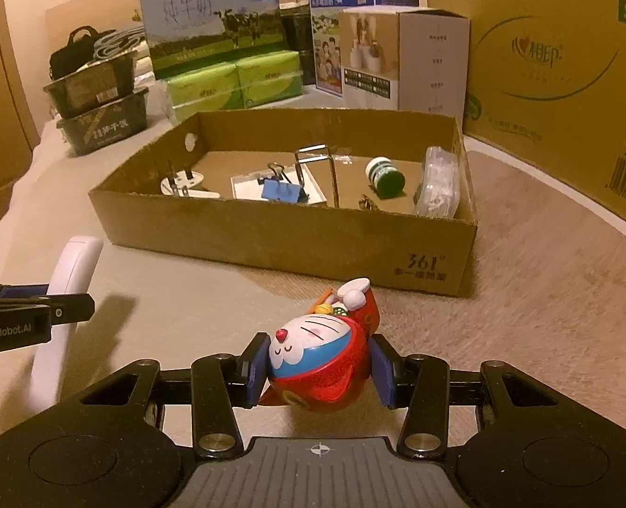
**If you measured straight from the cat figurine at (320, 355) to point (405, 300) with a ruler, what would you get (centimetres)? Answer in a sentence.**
The distance is about 14.3 centimetres.

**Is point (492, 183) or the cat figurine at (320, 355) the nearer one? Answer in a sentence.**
The nearer one is the cat figurine at (320, 355).

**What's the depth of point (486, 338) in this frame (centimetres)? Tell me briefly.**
Roughly 21.1 centimetres.

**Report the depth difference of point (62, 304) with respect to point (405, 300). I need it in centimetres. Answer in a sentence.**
Depth difference is -8.5 centimetres.

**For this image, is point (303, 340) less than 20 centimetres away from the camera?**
Yes.

